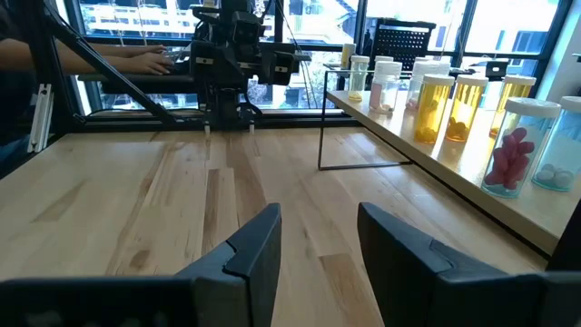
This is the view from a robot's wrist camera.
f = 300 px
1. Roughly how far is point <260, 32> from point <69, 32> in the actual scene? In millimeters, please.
385 millimeters
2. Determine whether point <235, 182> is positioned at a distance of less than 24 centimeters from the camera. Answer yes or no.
no
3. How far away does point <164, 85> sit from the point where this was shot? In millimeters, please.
1003 millimeters
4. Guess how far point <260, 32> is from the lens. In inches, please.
21.7 inches
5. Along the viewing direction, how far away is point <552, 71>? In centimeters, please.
400.2 centimeters
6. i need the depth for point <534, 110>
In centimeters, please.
16.9 centimeters
